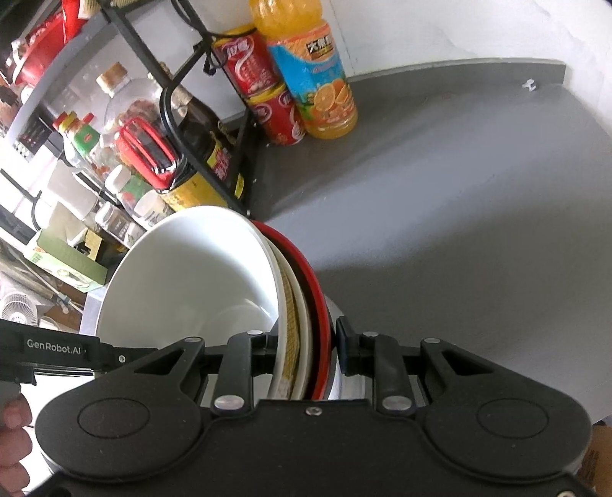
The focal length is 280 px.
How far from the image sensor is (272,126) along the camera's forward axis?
0.390 metres

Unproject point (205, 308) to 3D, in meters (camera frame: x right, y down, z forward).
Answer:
(-0.076, 0.039, 0.184)

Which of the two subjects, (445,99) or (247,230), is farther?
(445,99)

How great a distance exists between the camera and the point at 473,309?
23.3 centimetres

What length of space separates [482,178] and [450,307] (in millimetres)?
165

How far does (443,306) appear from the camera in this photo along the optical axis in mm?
244

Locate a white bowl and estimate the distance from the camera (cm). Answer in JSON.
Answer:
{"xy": [191, 275], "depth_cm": 17.4}

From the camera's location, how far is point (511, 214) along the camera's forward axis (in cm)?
25.8

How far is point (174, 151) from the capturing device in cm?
27.9

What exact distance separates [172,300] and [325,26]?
0.333m

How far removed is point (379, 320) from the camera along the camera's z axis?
259 millimetres

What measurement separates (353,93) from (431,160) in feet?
0.591

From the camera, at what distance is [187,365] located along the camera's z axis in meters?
0.070

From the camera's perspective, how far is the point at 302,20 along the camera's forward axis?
0.240 m

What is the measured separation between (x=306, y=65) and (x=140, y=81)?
0.641 ft

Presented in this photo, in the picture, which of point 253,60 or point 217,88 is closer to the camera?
point 253,60

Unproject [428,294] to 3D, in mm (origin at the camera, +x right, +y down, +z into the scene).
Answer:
(108, 40, 254)

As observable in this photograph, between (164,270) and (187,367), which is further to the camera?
(164,270)

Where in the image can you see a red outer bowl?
[314, 287]

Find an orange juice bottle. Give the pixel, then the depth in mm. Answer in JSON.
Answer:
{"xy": [314, 73], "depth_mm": 298}
